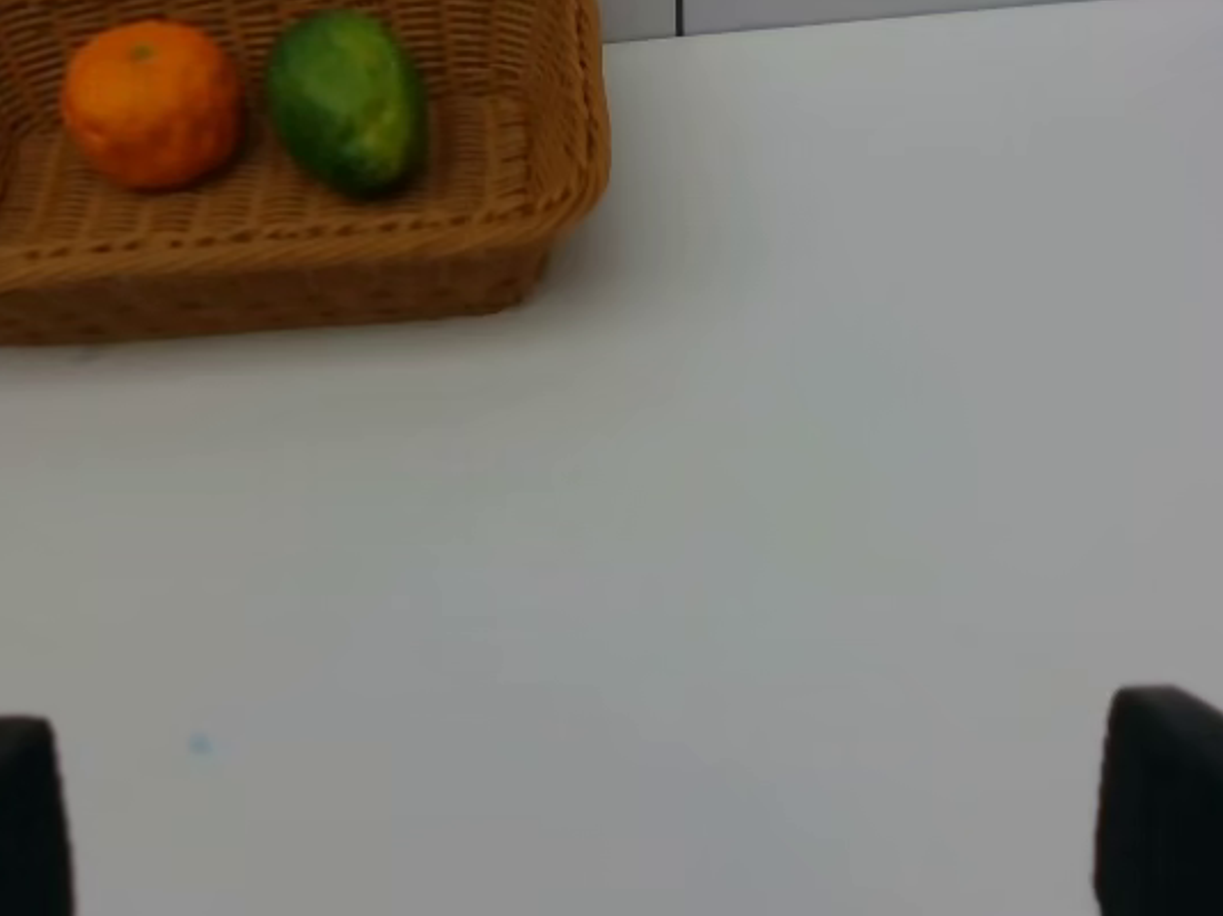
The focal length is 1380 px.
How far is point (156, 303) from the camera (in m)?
0.508
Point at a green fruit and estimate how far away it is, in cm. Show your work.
Pixel: (349, 99)
Edges: (317, 14), (378, 196)
Span in the image = √((378 − 317)² + (196 − 14)²) = 192 px
Real span ≈ 8.0 cm
Depth = focal length × real span ÷ span in the image = 1380 × 8.0 ÷ 192 = 57.5 cm
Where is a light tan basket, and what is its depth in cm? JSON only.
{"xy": [221, 253], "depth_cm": 47.2}
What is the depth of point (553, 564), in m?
0.451
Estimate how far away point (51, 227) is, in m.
0.597
